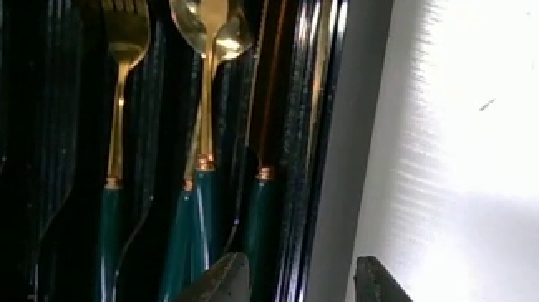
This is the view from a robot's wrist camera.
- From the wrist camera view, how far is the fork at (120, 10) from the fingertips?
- approximately 17.5 centimeters
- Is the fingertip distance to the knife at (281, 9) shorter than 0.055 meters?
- no
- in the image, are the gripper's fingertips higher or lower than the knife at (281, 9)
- lower
